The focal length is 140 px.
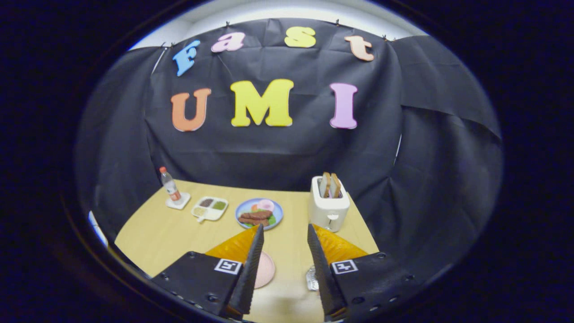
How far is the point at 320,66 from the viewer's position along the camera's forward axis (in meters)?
0.615

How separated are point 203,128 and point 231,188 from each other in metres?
0.444

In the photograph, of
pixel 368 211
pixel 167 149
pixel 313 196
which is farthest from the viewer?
pixel 368 211

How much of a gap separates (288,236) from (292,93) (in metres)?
0.770

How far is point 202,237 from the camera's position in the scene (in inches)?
15.88

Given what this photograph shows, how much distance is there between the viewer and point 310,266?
1.129 ft

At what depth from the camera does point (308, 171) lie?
0.856 meters

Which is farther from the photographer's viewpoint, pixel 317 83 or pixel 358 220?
pixel 317 83

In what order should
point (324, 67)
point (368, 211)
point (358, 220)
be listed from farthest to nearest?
point (368, 211) → point (324, 67) → point (358, 220)

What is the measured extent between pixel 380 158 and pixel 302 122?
1.850 feet

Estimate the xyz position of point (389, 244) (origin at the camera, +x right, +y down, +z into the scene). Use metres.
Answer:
(0.731, 0.679, 0.708)

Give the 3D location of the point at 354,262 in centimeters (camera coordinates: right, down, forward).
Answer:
(4.0, 7.1, 6.3)

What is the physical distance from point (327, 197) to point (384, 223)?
0.737 m

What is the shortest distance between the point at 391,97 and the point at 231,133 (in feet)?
3.344

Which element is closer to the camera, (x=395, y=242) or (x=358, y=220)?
(x=358, y=220)

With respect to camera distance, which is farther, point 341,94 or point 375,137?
point 375,137

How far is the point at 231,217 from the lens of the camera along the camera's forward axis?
548 mm

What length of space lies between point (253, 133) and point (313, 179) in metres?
0.430

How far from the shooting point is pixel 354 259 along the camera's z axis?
6.6 cm

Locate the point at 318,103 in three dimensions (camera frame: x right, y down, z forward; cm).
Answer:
(14.9, -37.5, 70.7)

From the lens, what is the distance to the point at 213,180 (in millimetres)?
843

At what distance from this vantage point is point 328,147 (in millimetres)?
806

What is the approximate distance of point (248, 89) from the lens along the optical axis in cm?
66.3
